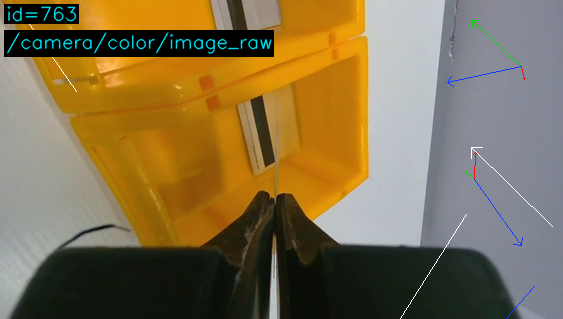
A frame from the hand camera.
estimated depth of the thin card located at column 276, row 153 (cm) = 27
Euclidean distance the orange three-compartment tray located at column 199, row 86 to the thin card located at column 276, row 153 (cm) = 15
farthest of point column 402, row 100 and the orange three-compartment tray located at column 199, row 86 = point column 402, row 100
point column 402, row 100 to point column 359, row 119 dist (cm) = 23
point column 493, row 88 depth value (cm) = 44
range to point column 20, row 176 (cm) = 16
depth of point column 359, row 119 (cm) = 22
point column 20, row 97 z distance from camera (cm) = 15
